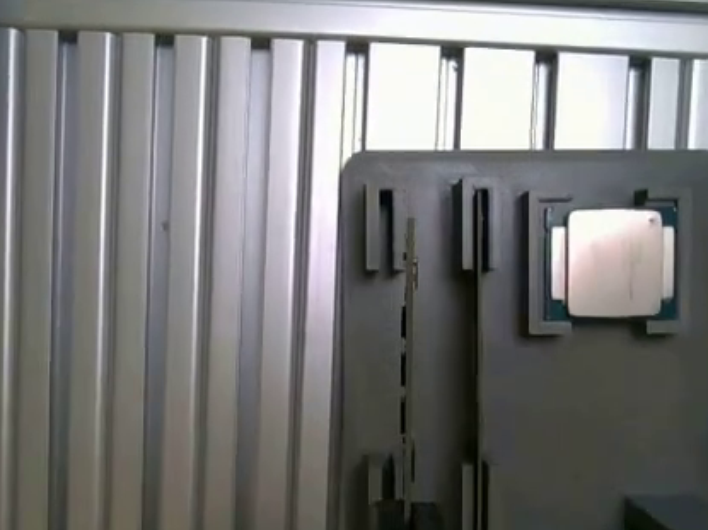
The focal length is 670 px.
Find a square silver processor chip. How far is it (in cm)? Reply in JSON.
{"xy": [615, 244], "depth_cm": 26.3}
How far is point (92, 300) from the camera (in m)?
0.281
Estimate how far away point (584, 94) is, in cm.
28.1
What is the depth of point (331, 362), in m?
0.283
